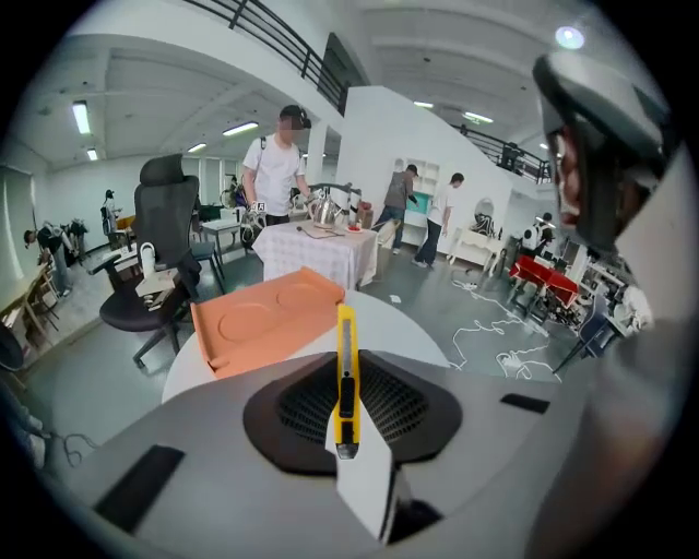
[request] How far away from the viewer does point <378, 162> sit? Measure in feet.
[reply] 9.8 feet
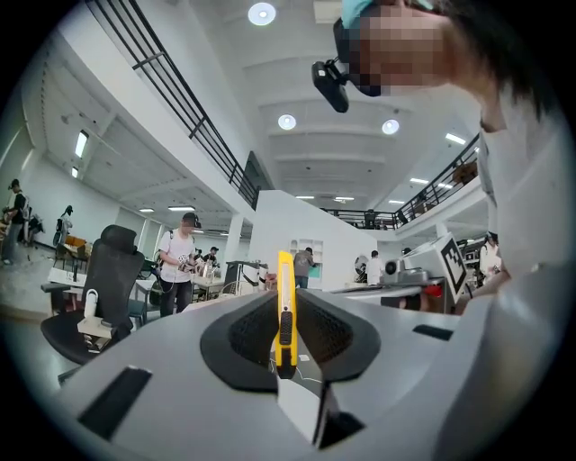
[request] How far away from the viewer does point <192, 181> sit? Measure in feet.
[reply] 7.6 feet
